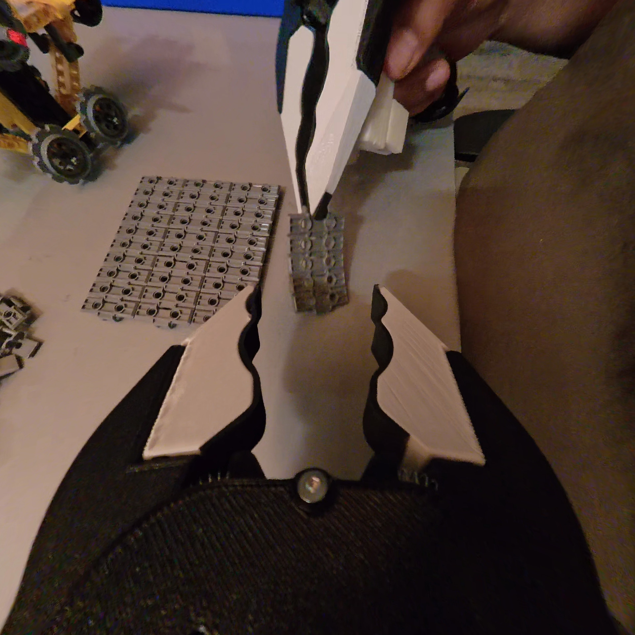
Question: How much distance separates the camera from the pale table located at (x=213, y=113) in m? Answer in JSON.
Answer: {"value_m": 0.25}

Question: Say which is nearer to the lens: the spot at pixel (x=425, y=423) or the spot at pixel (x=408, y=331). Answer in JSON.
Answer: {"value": "spot at pixel (x=425, y=423)"}

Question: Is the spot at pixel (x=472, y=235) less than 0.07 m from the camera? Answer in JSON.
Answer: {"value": false}

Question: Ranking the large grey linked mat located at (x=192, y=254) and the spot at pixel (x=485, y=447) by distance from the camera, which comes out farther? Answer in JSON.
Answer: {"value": "large grey linked mat located at (x=192, y=254)"}

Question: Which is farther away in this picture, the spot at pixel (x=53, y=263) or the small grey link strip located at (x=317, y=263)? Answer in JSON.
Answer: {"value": "spot at pixel (x=53, y=263)"}

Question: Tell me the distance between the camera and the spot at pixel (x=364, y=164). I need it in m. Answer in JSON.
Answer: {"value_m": 0.22}

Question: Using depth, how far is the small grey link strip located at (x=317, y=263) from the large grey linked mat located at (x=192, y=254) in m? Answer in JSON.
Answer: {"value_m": 0.09}

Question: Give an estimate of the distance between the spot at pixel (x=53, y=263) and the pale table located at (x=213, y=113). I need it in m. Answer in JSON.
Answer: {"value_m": 0.19}

